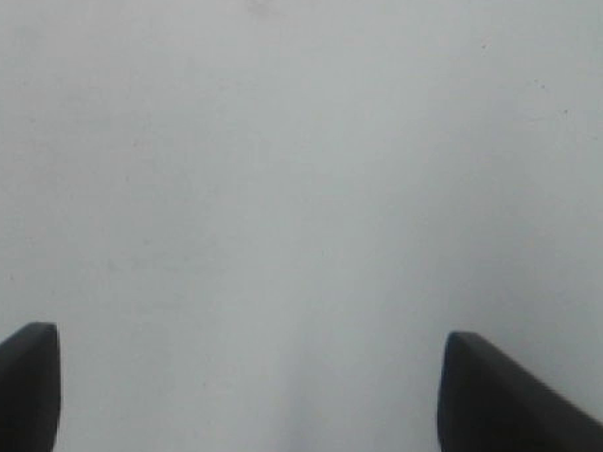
- depth to the point at (534, 55): 423 mm
- the point at (305, 8) depth estimate: 412 mm
- camera depth of the point at (214, 212): 355 mm
- farther from lens, the point at (540, 423) or the point at (105, 245): the point at (105, 245)
